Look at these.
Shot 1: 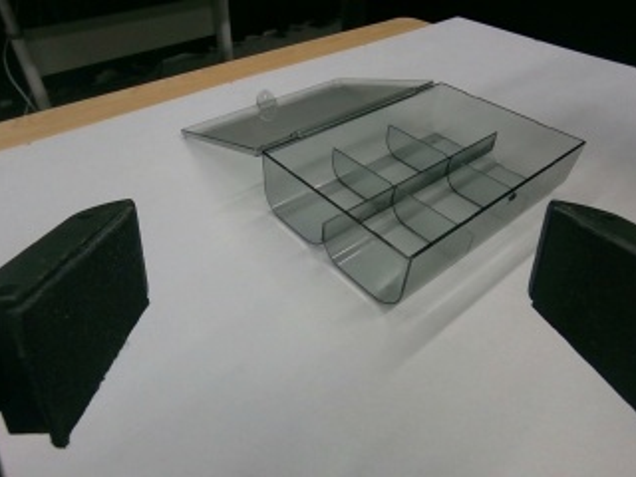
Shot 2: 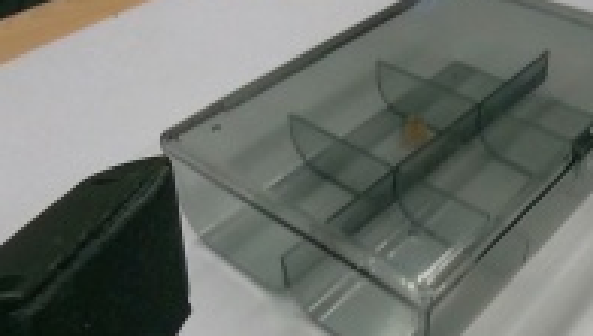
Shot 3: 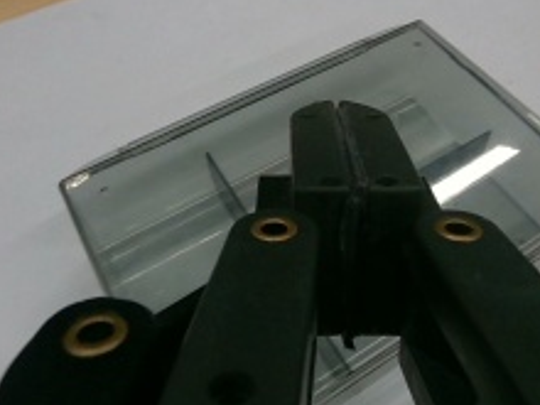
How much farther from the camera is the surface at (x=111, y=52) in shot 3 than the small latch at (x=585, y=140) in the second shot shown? 10.0 centimeters.
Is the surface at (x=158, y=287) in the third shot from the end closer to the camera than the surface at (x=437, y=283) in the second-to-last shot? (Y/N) N.
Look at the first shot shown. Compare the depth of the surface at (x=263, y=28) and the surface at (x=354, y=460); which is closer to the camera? The surface at (x=354, y=460).
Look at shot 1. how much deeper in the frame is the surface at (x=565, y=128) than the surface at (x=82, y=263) 33.2 centimeters.
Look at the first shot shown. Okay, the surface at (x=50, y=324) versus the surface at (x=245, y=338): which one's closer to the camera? The surface at (x=50, y=324).
